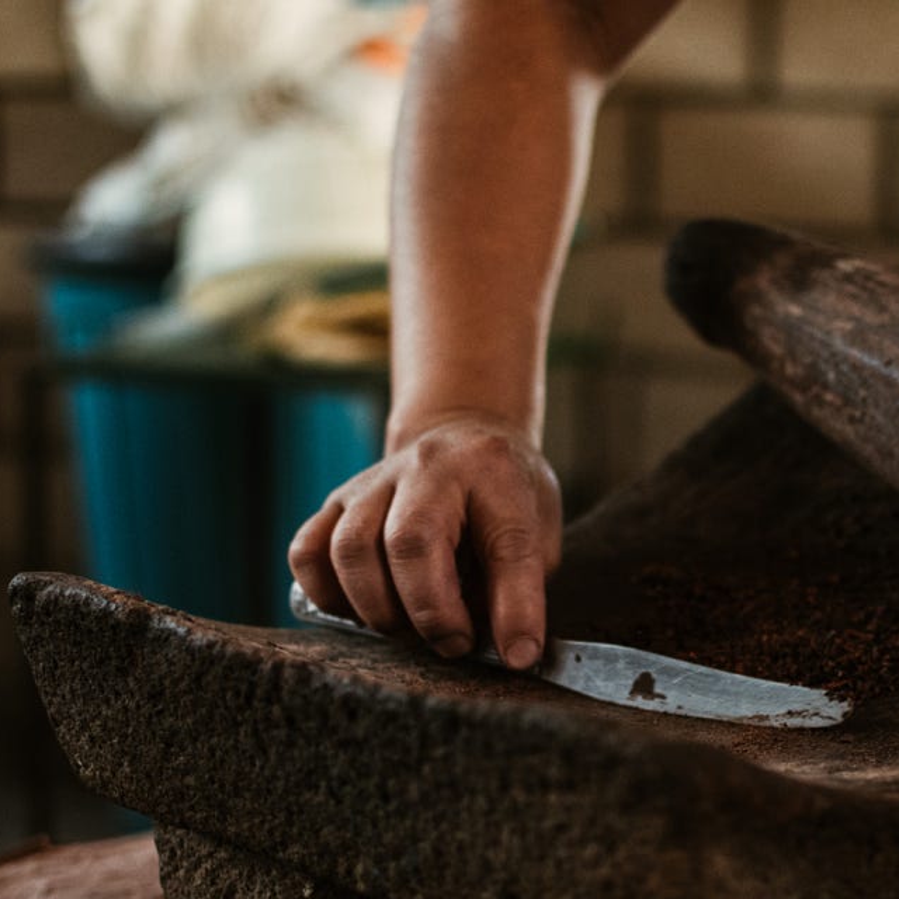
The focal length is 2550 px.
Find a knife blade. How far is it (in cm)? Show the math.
Location: (646, 679)
Edges: (288, 603), (844, 717)
Apparent size = √((844 − 288)² + (717 − 603)²) = 568 px
Actual size ≈ 22.6 cm
Distance = focal length × actual size ÷ apparent size = 2550 × 22.6 ÷ 568 = 101.5 cm
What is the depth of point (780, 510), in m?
1.162
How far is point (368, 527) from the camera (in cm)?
104.0
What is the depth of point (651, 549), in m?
1.143
